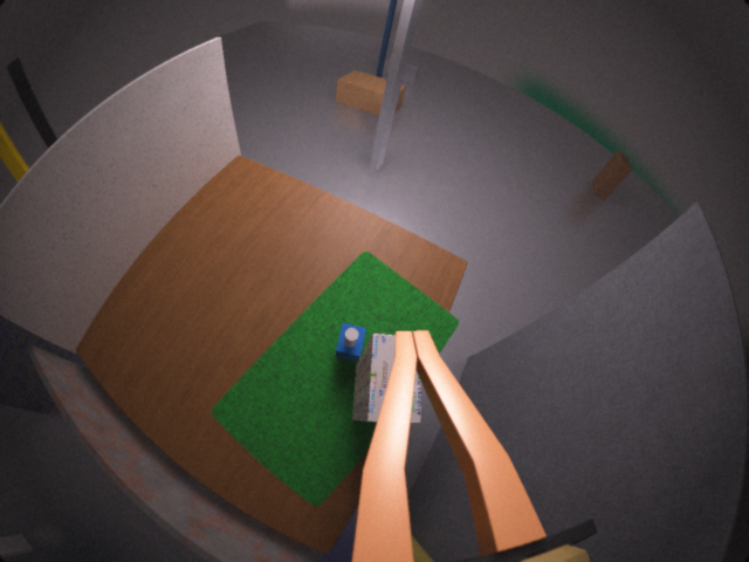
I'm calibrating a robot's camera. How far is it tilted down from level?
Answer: around 62°
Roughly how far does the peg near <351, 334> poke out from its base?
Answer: around 51 mm
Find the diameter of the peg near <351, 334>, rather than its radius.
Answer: around 25 mm
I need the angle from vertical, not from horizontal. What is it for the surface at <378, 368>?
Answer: around 90°
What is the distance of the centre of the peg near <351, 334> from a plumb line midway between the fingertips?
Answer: around 116 mm
